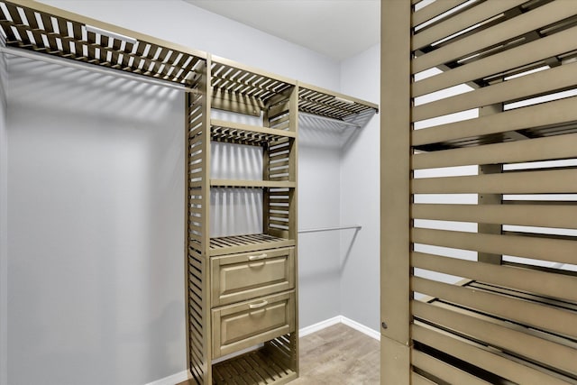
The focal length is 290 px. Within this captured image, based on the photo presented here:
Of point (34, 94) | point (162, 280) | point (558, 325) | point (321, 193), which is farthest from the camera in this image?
point (321, 193)

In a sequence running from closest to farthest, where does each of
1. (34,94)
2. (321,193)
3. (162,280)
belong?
(34,94)
(162,280)
(321,193)

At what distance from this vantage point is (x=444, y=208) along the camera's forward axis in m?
0.47

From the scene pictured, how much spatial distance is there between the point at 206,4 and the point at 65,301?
2105 millimetres

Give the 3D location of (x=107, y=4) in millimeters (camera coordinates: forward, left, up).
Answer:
(1726, 1089, 1129)

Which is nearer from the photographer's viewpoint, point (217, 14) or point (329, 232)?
point (217, 14)

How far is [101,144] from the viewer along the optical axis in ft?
5.72

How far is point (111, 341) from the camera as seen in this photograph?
175 centimetres

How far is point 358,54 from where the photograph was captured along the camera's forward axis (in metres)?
2.75

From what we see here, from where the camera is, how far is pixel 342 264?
292cm

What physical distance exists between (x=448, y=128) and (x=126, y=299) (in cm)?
201

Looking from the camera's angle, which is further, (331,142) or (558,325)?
(331,142)

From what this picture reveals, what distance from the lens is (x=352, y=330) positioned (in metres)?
2.73

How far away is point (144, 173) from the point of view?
1.88 meters

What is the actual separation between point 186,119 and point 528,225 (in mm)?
2023

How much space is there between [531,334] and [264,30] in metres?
2.55

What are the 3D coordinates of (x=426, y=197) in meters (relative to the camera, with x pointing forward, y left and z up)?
(2.16, -1.04, -0.04)

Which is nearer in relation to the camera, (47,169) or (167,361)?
(47,169)

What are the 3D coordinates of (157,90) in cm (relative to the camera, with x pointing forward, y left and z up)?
(191, 88, 68)

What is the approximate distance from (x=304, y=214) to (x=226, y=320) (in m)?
1.21

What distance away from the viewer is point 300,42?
101 inches

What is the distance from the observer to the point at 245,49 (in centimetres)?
229

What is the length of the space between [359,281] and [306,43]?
7.42 ft
